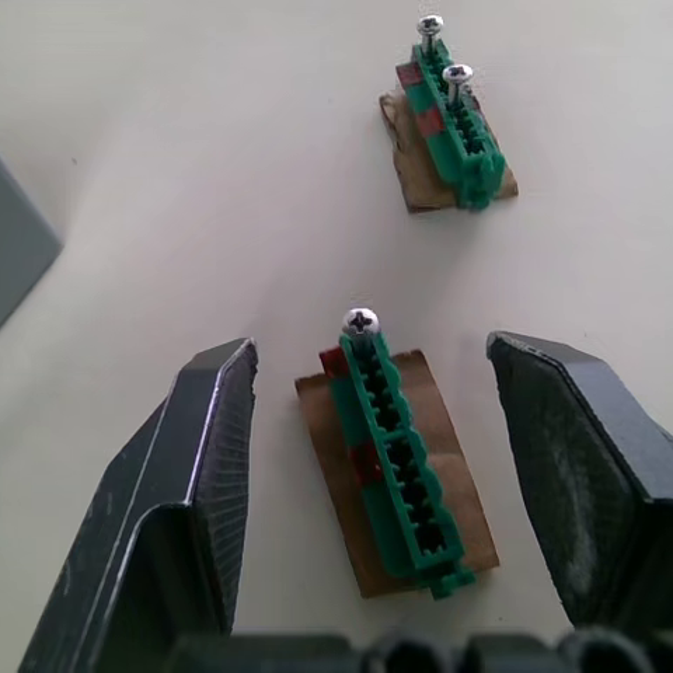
Output the position of the small screw relative to the camera: x, y, z in centimeters, axes x right, y down, z forward. Answer: [3.1, -7.5, 13.2]
